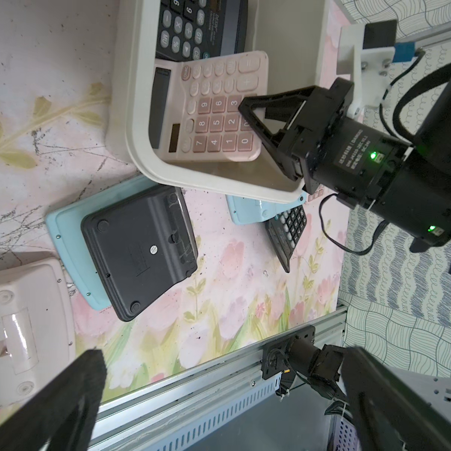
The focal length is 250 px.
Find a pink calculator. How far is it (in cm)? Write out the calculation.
Position in the image: (199, 129)
Endpoints: (208, 58), (208, 161)
Size in pixels = 161 - 58 = 103 px
Physical size ~ 11.2 cm
Depth = focal length * physical size / size in pixels = 250 * 11.2 / 103 = 27.2 cm
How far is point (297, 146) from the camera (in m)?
0.20
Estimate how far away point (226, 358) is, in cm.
46.6
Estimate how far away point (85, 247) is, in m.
0.27
